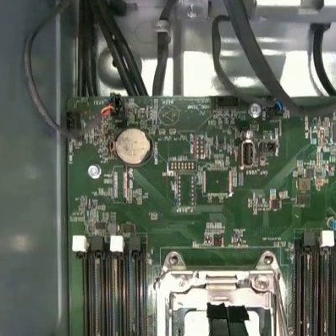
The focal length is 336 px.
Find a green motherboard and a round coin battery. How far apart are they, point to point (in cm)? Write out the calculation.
Green motherboard: pixel (217, 195), depth ≈ 20.0 cm
Round coin battery: pixel (133, 145), depth ≈ 19.3 cm
Difference in the image plane ≈ 5.6 cm
Depth difference = 20.0 − 19.3 = 0.7 cm
Straight-line distance = √(difference in the image plane² + depth difference²) = √(5.6² + 0.7²) = 5.6 cm
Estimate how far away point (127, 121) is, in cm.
19.9
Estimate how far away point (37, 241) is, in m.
0.169
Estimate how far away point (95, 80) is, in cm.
21.4
